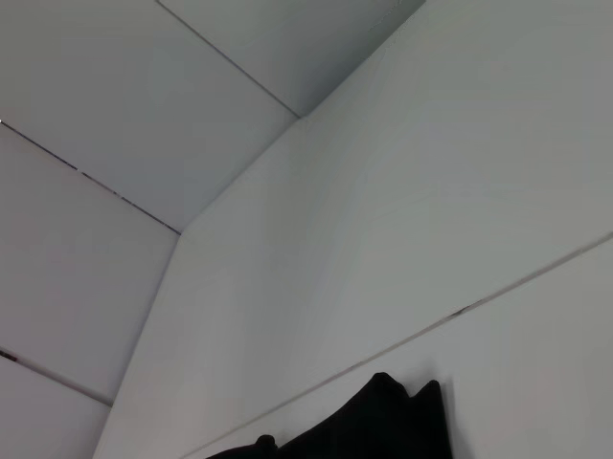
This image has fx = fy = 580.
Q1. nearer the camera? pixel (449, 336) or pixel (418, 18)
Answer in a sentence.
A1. In the depth comparison of pixel (449, 336) and pixel (418, 18), the closer one is pixel (449, 336).

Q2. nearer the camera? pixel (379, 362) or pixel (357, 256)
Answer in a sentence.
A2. In the depth comparison of pixel (379, 362) and pixel (357, 256), the closer one is pixel (379, 362).

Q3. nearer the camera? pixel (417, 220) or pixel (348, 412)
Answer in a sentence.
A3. In the depth comparison of pixel (417, 220) and pixel (348, 412), the closer one is pixel (348, 412).

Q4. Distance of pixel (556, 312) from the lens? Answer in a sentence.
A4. Pixel (556, 312) sits 34.8 centimetres from the camera.

